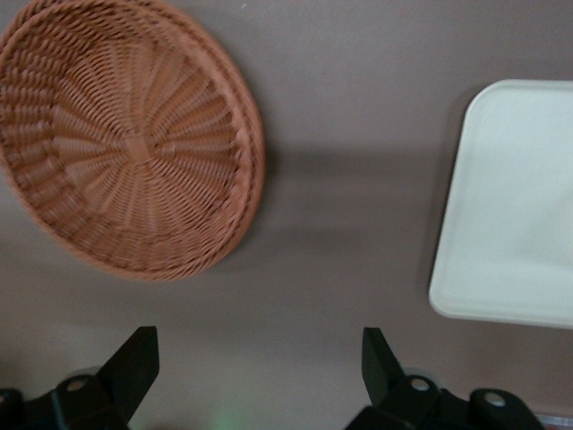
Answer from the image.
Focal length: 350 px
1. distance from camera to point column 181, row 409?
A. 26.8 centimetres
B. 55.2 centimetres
B.
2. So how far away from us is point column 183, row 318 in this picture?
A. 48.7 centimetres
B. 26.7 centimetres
A.
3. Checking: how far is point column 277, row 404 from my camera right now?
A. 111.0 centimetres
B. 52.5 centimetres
B.
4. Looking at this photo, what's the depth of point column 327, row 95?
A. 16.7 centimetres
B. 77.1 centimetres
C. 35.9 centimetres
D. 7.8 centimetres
C.
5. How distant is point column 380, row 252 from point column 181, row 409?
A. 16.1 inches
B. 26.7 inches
A.
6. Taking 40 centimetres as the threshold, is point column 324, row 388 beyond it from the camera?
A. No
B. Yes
B.
